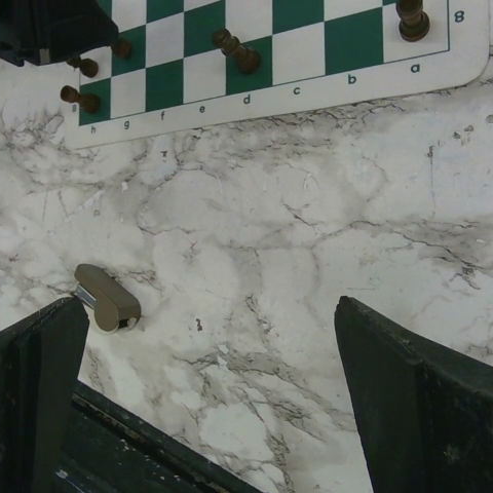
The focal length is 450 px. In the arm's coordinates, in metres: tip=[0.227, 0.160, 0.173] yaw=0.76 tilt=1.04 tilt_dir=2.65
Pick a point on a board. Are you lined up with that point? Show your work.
Board: at (279, 51)
Going straight down, the gripper lands at: (334, 295)
Gap right in the image ~ -0.030 m
Gap up in the image ~ 0.168 m
Image right, in the arm's axes = (cos(yaw), sin(yaw)) = (cos(0.76), sin(0.76)) = (0.725, 0.689)
Image up, in the arm's axes = (-sin(yaw), cos(yaw)) = (-0.689, 0.725)
Move = gap right * image right + gap up * image up = -0.030 * (0.725, 0.689) + 0.168 * (-0.689, 0.725) = (-0.138, 0.101) m
Target = tip + move = (0.227, 0.160) + (-0.138, 0.101) = (0.089, 0.261) m
Length of the move = sqrt((-0.138)**2 + 0.101**2) = 0.171 m
Lined up (within 0.02 m)? 0.171 >= 0.02, so no
